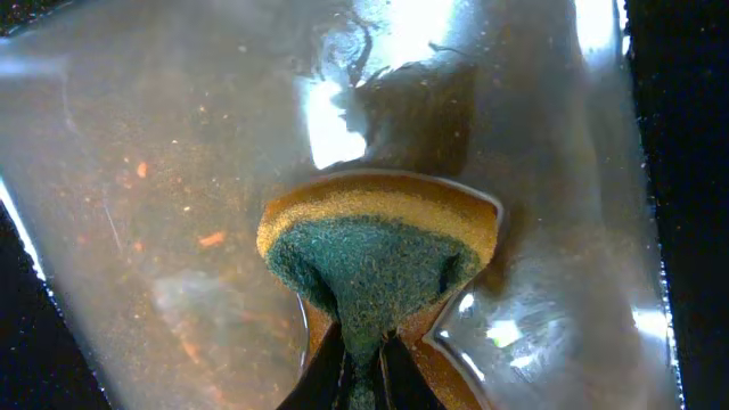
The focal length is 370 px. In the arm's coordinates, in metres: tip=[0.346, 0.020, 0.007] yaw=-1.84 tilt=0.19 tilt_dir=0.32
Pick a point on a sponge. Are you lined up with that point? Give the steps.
Sponge: pixel (378, 239)
Spot straight below the gripper: (360, 339)
Offset right in the image ~ 0.004 m
Offset up in the image ~ 0.029 m
Image right, in the arm's axes = (cos(yaw), sin(yaw)) = (cos(-1.84), sin(-1.84)) = (-0.266, -0.964)
Image up, in the arm's axes = (-sin(yaw), cos(yaw)) = (0.964, -0.266)
Move = offset right * image right + offset up * image up = 0.004 * (-0.266, -0.964) + 0.029 * (0.964, -0.266) = (0.027, -0.012) m
Target = tip + move = (0.346, 0.020) + (0.027, -0.012) = (0.373, 0.008) m
Length of the move = sqrt(0.027**2 + (-0.012)**2) = 0.030 m
Lined up (within 0.02 m)? 0.030 >= 0.02, so no
